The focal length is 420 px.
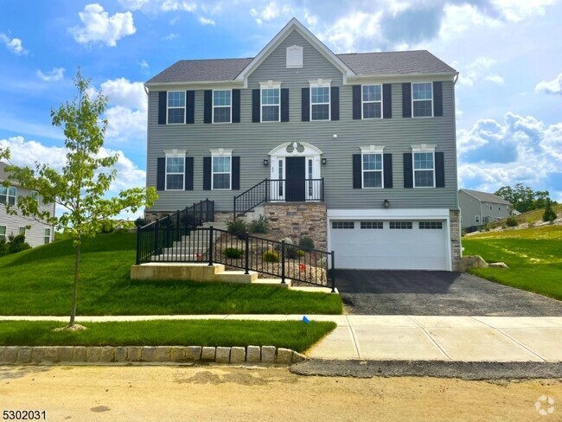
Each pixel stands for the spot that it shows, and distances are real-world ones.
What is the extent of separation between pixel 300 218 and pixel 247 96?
247 inches

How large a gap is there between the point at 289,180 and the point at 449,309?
939 centimetres

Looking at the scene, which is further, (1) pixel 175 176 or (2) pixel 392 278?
(1) pixel 175 176

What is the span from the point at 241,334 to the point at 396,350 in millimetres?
2477

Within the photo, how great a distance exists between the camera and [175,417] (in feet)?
14.4

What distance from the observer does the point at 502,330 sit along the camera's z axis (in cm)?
764

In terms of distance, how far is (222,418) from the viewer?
172 inches

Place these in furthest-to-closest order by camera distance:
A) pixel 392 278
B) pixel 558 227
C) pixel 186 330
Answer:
pixel 558 227
pixel 392 278
pixel 186 330

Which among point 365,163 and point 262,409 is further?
point 365,163

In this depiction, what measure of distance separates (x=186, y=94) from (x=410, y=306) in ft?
45.9

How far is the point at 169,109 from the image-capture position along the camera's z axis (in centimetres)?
1925

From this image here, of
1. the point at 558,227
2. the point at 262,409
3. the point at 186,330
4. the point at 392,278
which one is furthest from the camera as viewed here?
the point at 558,227

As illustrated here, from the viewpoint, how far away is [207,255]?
39.8 feet

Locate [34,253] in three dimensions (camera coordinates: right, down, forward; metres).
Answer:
(-9.58, 1.66, 16.38)

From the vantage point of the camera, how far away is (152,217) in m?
18.6

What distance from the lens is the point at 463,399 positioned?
4.87 metres

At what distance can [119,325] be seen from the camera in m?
7.65

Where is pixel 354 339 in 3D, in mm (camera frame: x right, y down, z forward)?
(1254, 2178, 7160)

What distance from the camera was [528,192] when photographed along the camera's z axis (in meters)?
79.4

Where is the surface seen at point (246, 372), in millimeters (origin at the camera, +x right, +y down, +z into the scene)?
(-481, 2270, 5941)

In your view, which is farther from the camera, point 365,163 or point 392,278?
point 365,163

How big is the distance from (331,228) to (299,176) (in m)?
2.62

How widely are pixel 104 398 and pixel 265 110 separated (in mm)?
15417
